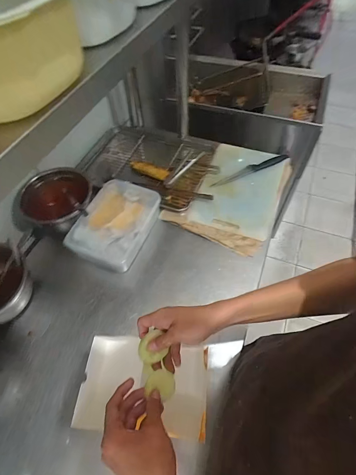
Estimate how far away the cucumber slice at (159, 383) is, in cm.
39.6
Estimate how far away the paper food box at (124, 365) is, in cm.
52.9
